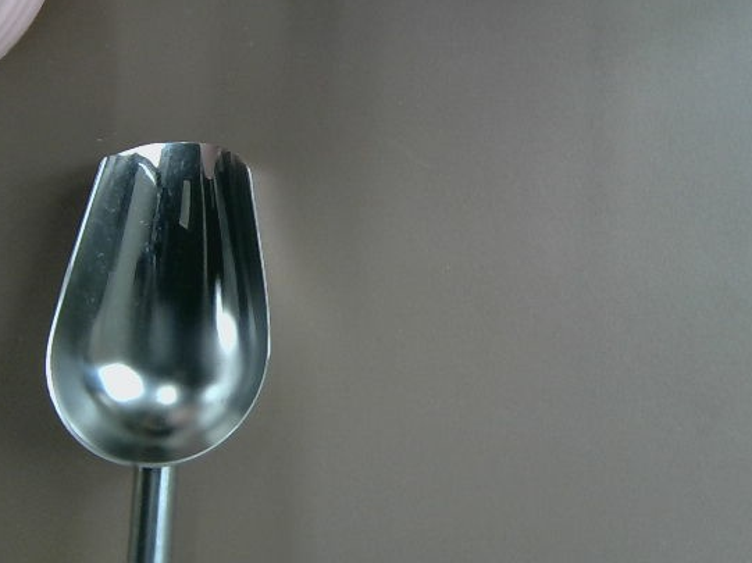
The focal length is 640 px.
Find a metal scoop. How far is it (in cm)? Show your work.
Location: (161, 313)
Endpoints: (52, 326), (264, 376)
Size in the image = √((264 − 52)² + (376 − 326)²) = 218 px
Actual size ≈ 9.6 cm
Distance = focal length × actual size / size in the image = 640 × 9.6 / 218 = 28.2 cm
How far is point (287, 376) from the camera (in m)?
0.32
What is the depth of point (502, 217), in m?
0.32
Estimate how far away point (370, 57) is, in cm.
31.6
